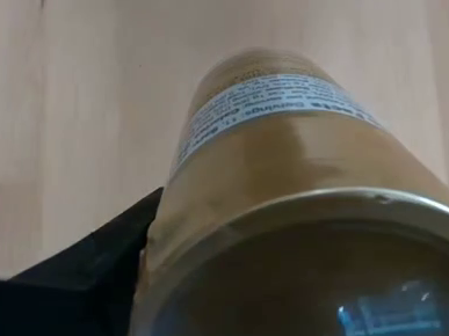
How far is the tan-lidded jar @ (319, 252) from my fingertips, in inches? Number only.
2.0
